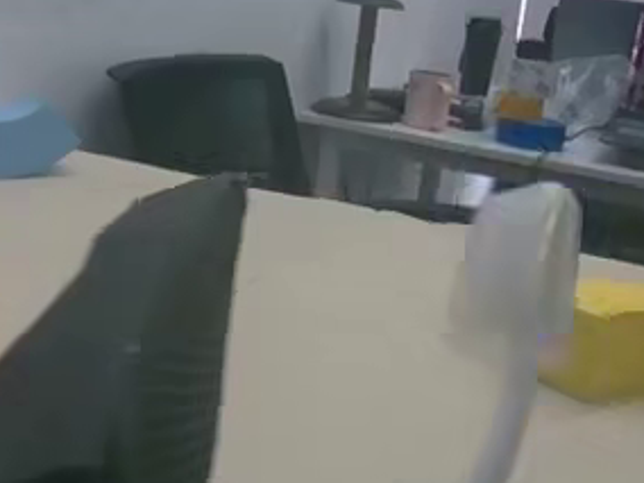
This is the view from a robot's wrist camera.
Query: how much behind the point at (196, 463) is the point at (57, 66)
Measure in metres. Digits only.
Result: 0.929
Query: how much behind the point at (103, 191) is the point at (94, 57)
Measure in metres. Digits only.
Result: 0.252
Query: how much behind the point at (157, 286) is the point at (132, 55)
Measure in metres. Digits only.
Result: 1.052
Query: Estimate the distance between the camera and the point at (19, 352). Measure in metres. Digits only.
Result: 0.074
